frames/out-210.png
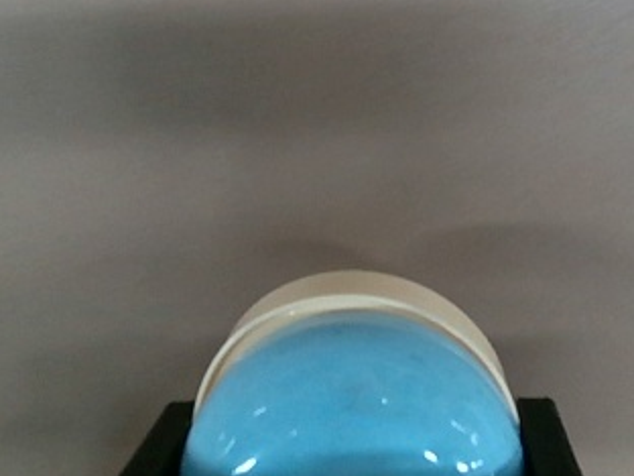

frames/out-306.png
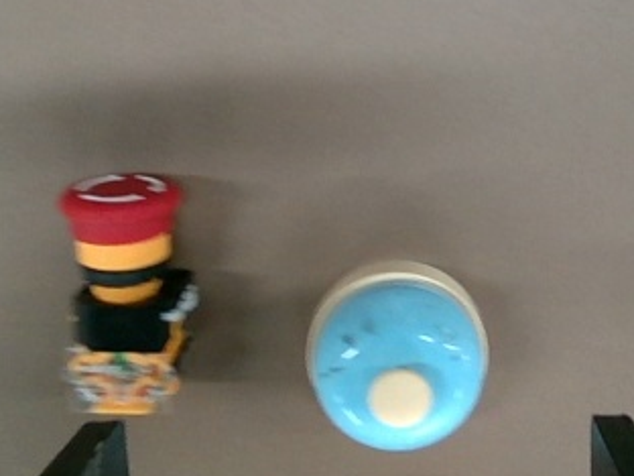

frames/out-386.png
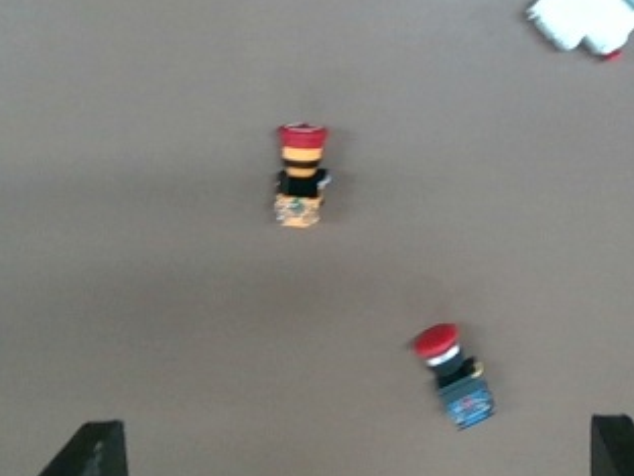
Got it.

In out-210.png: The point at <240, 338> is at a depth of 0.148 meters.
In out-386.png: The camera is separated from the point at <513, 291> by 0.638 meters.
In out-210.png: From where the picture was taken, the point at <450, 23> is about 0.163 meters away.
